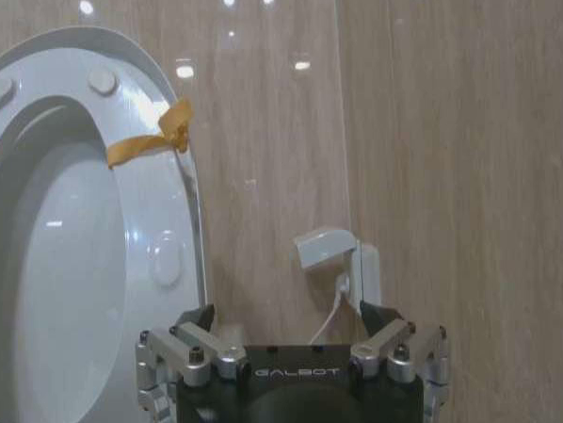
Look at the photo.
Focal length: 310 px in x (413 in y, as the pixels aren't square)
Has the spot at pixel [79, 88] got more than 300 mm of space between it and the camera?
Yes.
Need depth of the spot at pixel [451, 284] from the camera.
384 mm.
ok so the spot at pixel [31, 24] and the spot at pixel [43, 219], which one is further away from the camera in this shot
The spot at pixel [31, 24].
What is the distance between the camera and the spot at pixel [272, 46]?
706 mm.
